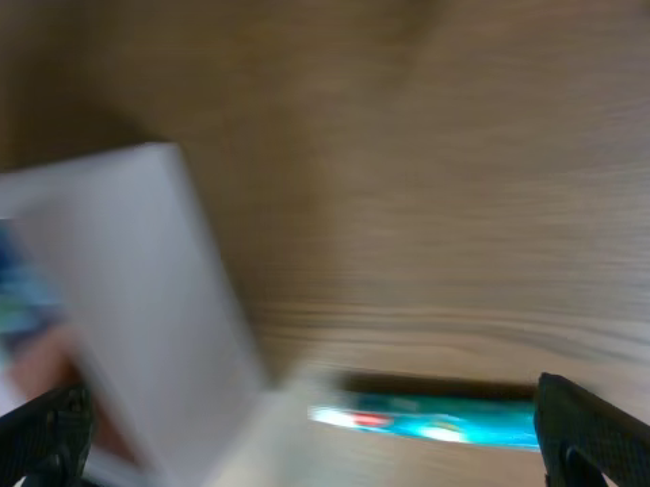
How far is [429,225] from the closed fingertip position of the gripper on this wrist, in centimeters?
11.5

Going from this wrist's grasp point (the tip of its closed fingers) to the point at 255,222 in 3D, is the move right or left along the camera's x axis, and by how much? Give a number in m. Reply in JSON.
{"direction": "left", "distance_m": 0.033}

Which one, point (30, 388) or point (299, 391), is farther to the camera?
point (30, 388)

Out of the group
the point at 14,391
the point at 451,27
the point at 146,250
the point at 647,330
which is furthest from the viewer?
the point at 14,391

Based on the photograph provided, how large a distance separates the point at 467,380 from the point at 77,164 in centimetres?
24.2

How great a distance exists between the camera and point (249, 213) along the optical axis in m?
0.232

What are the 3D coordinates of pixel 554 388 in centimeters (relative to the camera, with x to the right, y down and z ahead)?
(4.6, 2.9, 8.9)

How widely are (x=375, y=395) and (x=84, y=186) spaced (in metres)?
0.186

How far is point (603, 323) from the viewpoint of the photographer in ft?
0.585

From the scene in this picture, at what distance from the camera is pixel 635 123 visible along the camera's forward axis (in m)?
0.141

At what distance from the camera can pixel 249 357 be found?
0.955 ft

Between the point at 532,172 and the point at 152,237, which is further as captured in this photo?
the point at 152,237

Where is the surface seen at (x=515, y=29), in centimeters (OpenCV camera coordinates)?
(6.0, -6.8, 14.2)

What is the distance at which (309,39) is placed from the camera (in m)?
0.172

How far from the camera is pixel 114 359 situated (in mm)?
202

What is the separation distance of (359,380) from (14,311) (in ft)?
0.698

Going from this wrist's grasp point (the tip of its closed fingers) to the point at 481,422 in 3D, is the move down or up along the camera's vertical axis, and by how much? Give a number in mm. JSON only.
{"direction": "down", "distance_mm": 52}

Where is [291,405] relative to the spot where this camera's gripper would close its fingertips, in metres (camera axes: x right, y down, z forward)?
(-0.019, 0.079, 0.212)

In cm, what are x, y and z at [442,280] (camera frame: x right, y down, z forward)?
(5.2, 1.7, 20.1)

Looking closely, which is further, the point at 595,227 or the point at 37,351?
the point at 37,351

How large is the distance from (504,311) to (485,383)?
0.152ft

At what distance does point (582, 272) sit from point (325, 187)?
10.9cm

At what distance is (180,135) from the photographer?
0.742 ft

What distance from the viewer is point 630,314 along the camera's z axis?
0.172 meters

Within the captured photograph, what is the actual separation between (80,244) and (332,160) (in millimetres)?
117

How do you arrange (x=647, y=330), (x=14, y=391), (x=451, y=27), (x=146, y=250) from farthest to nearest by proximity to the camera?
(x=14, y=391), (x=146, y=250), (x=647, y=330), (x=451, y=27)

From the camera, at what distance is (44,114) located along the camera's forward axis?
26.7cm
